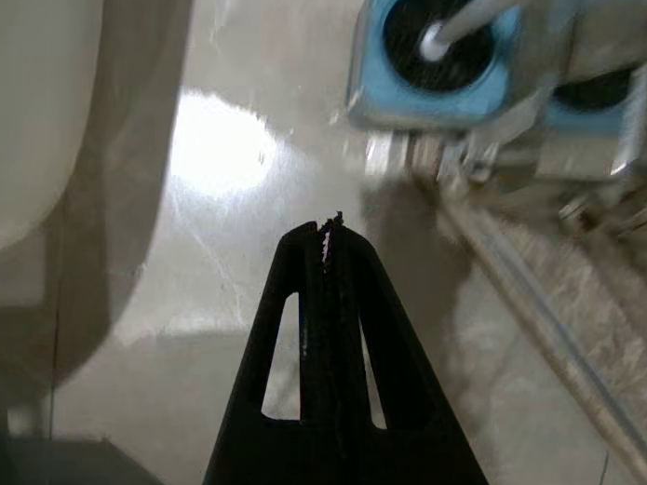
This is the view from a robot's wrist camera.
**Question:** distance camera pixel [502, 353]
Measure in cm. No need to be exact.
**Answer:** 63

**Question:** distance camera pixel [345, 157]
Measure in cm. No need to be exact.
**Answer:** 60

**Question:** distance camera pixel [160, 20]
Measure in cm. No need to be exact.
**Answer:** 57

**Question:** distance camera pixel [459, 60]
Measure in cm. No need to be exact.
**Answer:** 43

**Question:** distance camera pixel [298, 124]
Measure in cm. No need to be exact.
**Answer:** 59

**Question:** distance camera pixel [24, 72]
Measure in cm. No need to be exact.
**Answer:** 44

